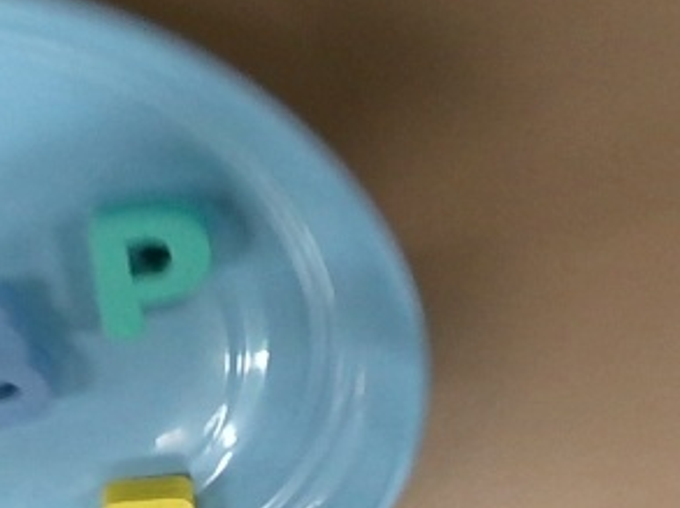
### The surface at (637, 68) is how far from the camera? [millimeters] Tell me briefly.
About 193 mm.

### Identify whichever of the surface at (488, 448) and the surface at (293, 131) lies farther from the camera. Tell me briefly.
Looks like the surface at (488, 448).

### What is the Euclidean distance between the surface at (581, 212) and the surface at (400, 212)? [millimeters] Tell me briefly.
Straight line: 41 mm.

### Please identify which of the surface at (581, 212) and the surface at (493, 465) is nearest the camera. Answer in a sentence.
The surface at (581, 212) is closer to the camera.

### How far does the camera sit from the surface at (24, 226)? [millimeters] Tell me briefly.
183 mm, roughly.

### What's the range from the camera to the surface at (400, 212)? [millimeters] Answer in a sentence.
The depth is 203 mm.

